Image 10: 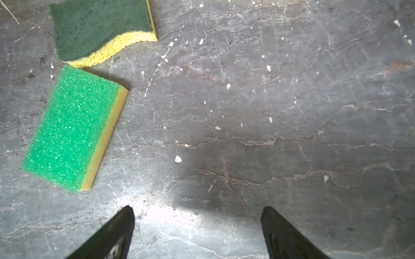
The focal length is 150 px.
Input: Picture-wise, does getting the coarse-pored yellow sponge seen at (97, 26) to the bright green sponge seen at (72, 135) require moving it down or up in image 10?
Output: Down.
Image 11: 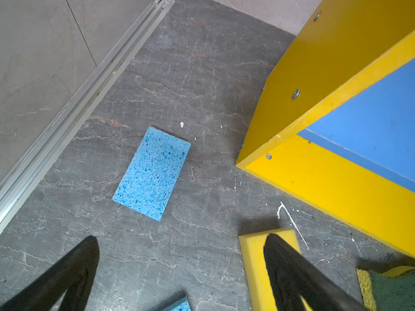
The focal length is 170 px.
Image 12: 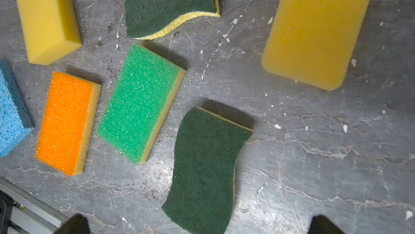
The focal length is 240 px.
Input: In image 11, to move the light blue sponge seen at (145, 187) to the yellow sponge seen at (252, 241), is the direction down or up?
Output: Down.
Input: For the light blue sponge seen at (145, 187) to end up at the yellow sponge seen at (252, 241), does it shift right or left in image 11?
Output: Right.
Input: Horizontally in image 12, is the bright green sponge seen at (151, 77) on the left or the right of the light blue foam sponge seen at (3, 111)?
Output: Right.
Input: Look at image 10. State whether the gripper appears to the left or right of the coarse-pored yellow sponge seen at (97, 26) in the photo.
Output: Right.
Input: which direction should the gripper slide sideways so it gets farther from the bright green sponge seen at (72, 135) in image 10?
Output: Right.
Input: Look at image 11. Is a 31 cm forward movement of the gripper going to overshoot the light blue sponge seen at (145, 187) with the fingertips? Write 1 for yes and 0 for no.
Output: 1
